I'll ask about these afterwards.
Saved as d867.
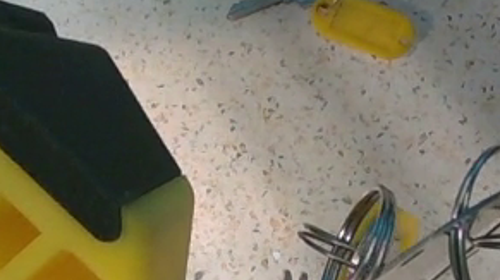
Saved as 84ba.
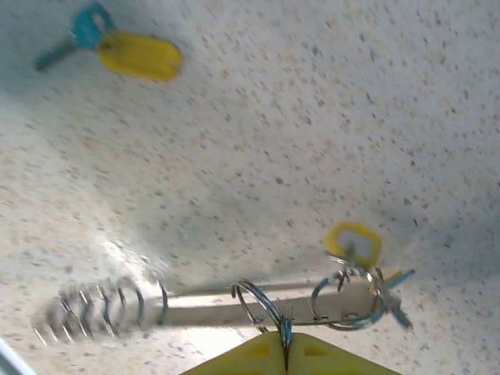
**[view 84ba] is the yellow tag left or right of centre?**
left

